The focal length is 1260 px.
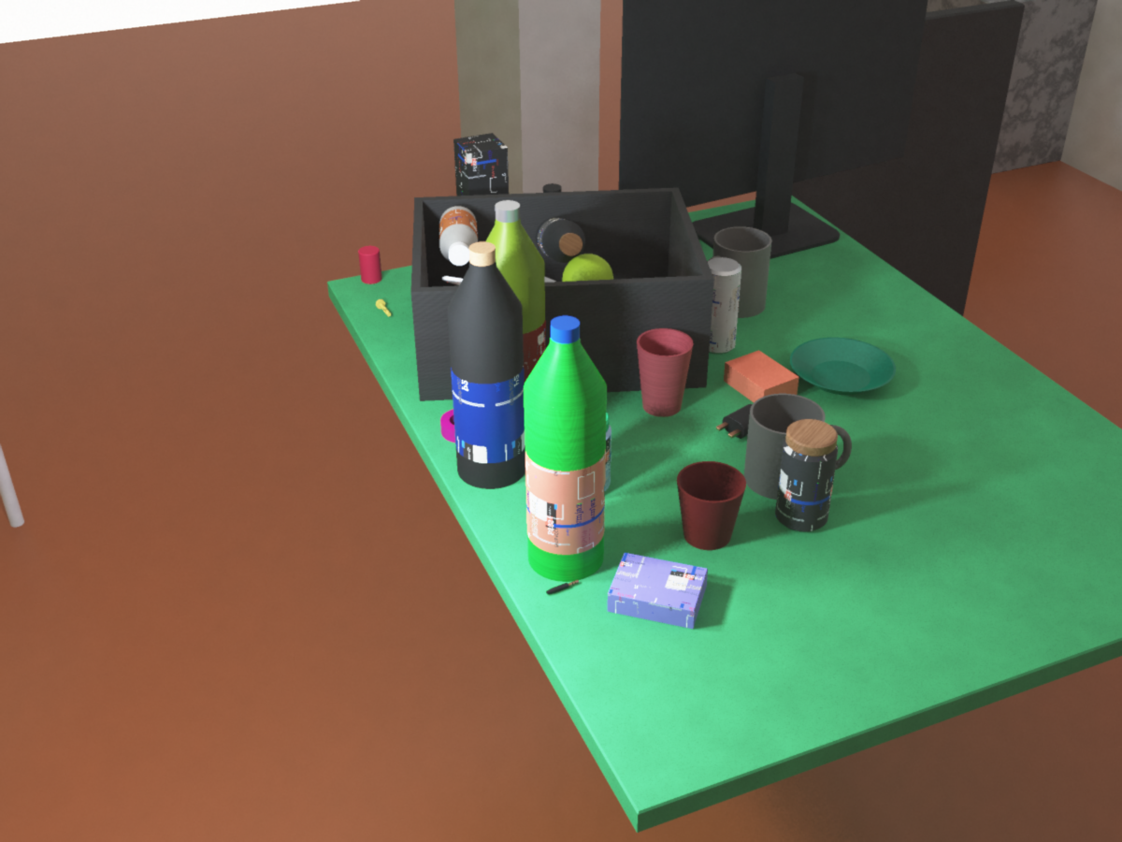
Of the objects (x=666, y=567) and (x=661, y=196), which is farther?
(x=661, y=196)

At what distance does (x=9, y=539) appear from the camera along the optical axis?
8.609 ft

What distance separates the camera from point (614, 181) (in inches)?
163.19

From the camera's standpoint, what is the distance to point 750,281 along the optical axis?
1894 millimetres

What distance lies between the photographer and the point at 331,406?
9.958 feet

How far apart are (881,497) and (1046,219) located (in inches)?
105.37

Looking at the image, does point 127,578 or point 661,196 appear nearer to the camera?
point 661,196

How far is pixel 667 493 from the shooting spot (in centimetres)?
156.3

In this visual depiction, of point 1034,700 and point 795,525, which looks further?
point 1034,700

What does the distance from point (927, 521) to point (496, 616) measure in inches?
43.31

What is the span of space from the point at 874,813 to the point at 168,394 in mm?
1933

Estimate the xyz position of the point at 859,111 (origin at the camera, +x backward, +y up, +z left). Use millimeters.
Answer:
(-2127, 522, -504)

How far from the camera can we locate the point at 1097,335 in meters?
3.299

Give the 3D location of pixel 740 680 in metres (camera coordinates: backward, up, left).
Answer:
(-1.300, -0.268, -0.185)

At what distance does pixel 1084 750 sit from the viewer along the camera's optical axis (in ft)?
7.029

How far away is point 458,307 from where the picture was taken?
1.452 m

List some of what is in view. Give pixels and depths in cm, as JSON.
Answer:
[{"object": "cylinder", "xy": [370, 265], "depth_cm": 200.5}, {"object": "bottle", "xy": [457, 234], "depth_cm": 177.5}]

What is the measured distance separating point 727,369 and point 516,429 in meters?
0.371
